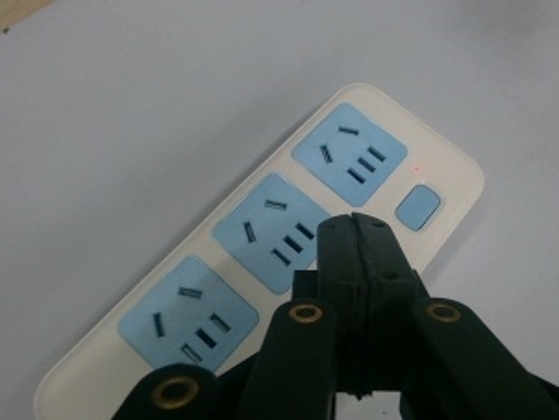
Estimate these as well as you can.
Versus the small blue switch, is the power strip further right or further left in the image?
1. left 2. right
1. left
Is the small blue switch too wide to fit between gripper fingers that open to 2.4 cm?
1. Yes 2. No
2. No
